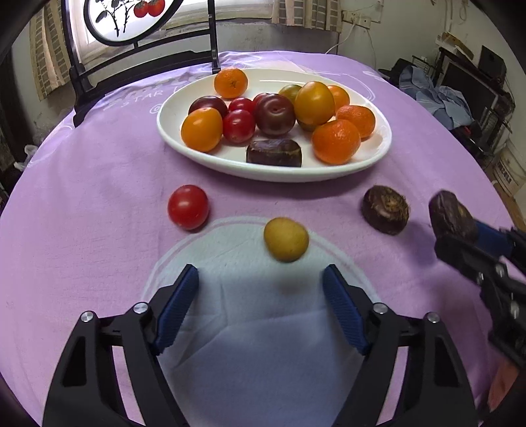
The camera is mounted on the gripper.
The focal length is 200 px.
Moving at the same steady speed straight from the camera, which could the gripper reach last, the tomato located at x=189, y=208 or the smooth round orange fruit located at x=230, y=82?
The smooth round orange fruit.
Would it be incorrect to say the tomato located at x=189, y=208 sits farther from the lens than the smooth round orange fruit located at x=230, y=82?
Yes.
